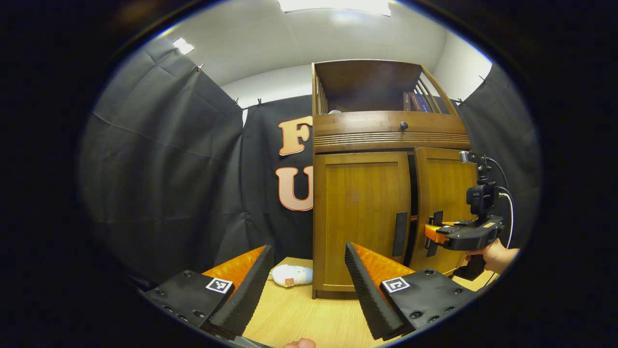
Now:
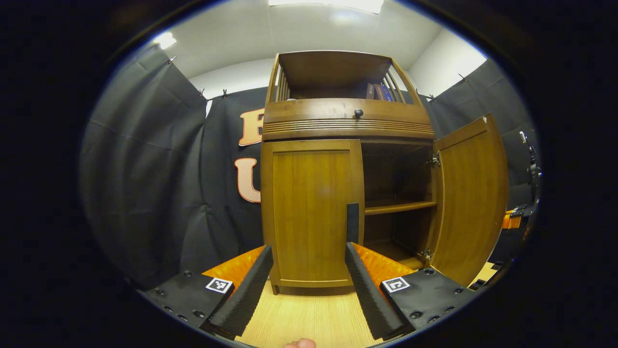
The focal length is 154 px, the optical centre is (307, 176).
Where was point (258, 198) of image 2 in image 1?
[299, 206]
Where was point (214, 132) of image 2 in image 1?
[252, 141]
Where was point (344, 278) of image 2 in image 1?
hidden
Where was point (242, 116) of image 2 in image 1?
[281, 125]
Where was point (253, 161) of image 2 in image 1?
[294, 170]
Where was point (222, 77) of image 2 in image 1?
[254, 85]
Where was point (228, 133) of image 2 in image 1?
[267, 142]
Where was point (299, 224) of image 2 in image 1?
[350, 233]
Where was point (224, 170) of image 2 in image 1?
[263, 178]
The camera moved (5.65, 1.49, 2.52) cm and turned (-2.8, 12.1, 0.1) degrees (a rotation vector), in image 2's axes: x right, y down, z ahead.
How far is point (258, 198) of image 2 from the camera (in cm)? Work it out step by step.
Same point in image 1: (299, 206)
Lens distortion: small
Without the rotation = (299, 206) rotated by (2.8, -12.1, -0.1) degrees = (266, 199)
Shift in x = 266 - 258 = 8 px, too small to triangulate
Depth by eye: about 93.4 cm
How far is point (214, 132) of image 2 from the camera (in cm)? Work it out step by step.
Same point in image 1: (252, 141)
Lens distortion: too large to triangulate
Depth by eye: about 97.9 cm
